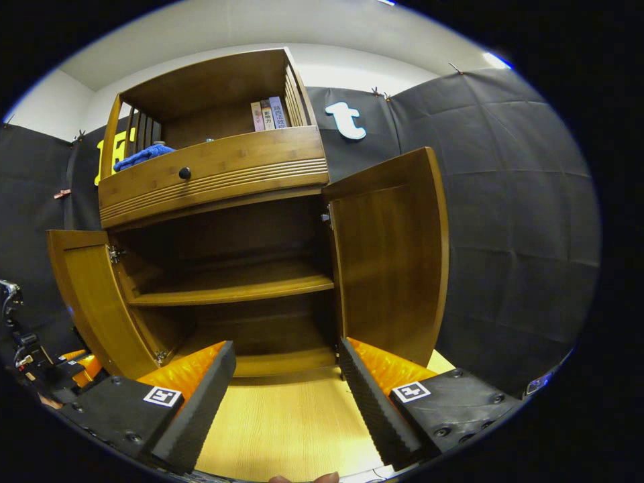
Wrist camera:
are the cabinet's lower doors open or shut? both of the lower doors are open.
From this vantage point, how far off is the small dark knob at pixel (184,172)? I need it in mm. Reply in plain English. Maybe 333mm.
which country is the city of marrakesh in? morocco
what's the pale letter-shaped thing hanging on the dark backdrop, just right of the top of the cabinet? a letter t
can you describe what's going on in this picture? a fisheye view shows a brown wooden cabinet on a light wood surface, with dark sheets hanging behind it. two gripper jaws with orange parts and black-and-white markers reach in from the bottom. a few small things, like some books and something blue, sit on the cabinet's top shelf.
